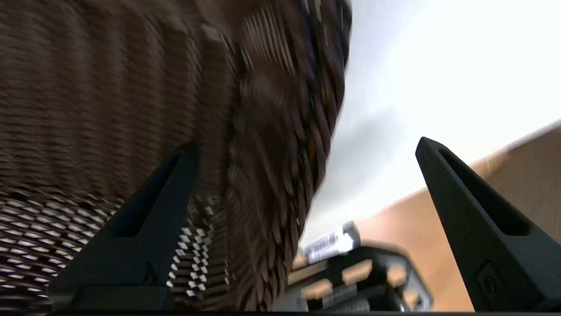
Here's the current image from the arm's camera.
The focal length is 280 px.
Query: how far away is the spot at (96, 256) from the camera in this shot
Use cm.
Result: I'd say 7 cm.
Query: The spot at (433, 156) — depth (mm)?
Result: Estimated at 111 mm.
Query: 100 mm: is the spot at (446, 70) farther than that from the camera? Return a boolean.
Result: True
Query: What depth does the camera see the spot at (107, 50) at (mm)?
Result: Approximately 183 mm.
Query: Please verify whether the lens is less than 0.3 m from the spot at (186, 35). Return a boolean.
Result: True
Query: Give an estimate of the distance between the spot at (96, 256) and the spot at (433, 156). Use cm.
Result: About 12 cm apart.
